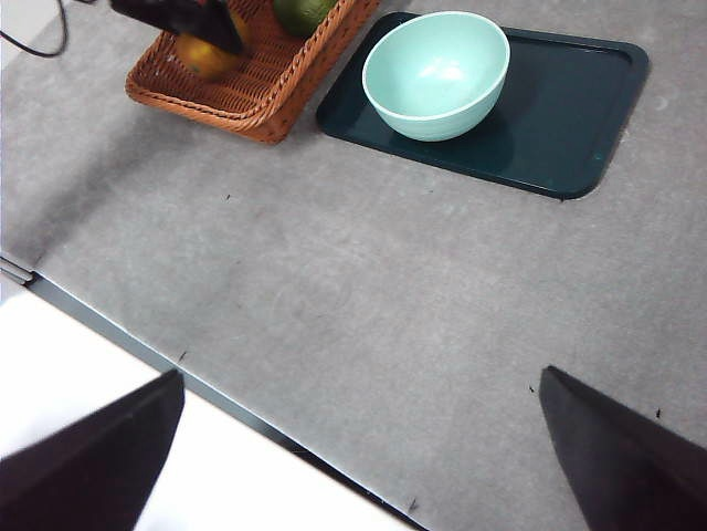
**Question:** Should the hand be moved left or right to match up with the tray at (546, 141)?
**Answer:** Right

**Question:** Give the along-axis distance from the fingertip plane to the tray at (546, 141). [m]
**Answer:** Approximately 0.316 m

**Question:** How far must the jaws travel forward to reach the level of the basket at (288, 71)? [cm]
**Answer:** Approximately 37.4 cm

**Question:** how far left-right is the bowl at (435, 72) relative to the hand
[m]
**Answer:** Right by 0.067 m

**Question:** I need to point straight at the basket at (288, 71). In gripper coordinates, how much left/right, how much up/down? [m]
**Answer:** Left by 0.066 m; up by 0.071 m

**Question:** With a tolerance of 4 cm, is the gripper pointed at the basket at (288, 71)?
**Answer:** No

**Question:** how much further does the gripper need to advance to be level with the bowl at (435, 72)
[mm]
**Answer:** Approximately 389 mm

